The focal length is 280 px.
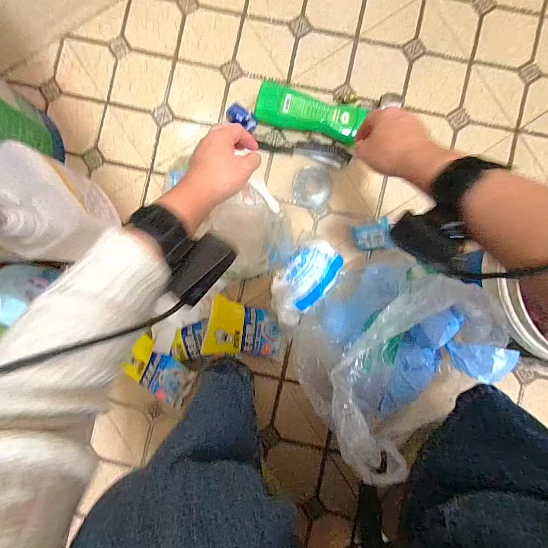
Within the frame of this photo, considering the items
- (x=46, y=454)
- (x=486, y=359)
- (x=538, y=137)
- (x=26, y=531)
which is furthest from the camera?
(x=538, y=137)

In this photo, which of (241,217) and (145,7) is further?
(145,7)

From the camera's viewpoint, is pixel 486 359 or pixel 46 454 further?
pixel 486 359

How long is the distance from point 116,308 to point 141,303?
0.02 meters

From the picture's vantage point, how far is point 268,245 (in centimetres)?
46.5

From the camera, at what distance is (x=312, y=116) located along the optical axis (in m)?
0.48

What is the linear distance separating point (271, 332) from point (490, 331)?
0.32 meters

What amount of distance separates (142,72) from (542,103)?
71.1 cm

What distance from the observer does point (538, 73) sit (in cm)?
50.1

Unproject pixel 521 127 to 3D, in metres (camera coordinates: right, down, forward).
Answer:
(0.440, -0.261, 0.506)

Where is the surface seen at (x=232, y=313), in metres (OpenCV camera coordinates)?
(-0.067, 0.063, 0.459)

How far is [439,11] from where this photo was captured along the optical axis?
508 millimetres

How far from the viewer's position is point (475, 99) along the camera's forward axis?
51.1cm

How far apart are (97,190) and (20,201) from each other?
11.8 centimetres

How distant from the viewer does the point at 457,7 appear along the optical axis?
50.8 cm

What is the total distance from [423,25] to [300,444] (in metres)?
0.78

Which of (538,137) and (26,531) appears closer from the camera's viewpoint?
(26,531)

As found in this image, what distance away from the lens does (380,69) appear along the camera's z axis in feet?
1.69

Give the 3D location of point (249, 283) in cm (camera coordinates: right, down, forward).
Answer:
(-4.4, 1.7, 51.5)

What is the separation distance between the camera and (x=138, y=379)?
50.6 cm

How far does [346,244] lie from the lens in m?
0.51

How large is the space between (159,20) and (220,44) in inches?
4.55

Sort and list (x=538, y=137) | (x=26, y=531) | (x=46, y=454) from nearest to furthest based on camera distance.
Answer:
(x=26, y=531)
(x=46, y=454)
(x=538, y=137)
